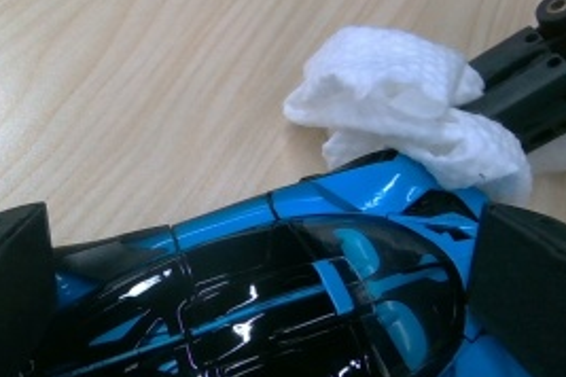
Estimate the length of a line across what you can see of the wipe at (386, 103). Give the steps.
Real size ≈ 5.6 cm
Edge pixels: (297, 85), (505, 127)
Size in pixels = sqrt((505 - 297)^2 + (127 - 85)^2) = 212 px
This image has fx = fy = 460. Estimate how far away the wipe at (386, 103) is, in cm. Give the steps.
Distance = focal length * real size / size in pixels = 460 * 5.6 / 212 = 12.2 cm
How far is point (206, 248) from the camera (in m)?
0.097
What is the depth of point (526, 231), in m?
0.073
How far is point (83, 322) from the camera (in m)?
0.079
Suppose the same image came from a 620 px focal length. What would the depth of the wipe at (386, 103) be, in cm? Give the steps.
Distance = focal length * real size / size in pixels = 620 * 5.6 / 212 = 16.4 cm
